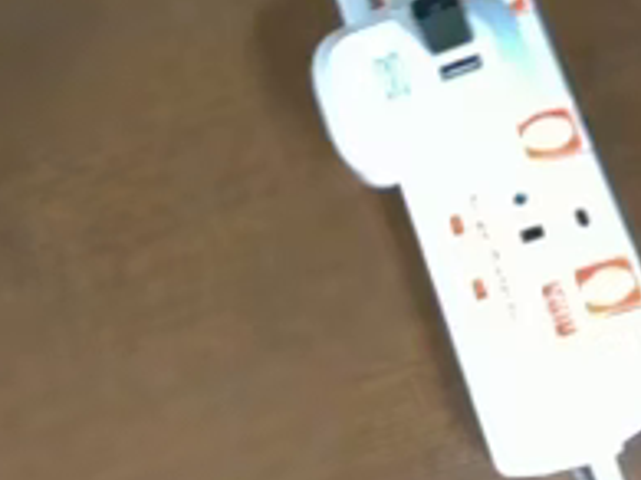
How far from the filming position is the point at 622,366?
33.9 centimetres

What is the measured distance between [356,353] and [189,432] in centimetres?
6.4

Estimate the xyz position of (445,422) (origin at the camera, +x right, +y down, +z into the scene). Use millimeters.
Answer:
(42, 60, 368)

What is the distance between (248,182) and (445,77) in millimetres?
96

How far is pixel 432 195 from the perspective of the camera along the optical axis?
35.8 cm

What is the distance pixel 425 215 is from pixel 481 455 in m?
0.082

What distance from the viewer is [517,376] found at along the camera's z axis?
342 mm

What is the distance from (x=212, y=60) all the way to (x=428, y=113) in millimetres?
111

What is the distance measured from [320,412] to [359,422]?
0.045 ft

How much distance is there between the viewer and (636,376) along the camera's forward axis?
339 millimetres

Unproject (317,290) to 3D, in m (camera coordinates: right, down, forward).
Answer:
(-0.001, 0.017, 0.383)

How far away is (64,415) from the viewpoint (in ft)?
1.269

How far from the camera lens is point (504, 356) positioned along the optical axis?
34.4 cm

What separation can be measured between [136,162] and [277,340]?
86 mm

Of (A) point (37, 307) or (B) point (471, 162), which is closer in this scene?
(B) point (471, 162)

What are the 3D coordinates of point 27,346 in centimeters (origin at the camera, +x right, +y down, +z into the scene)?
(-10.5, 3.7, 39.4)

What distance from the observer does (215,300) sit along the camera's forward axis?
1.270ft

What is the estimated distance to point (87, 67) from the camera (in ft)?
1.355

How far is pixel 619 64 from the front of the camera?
38.3 centimetres
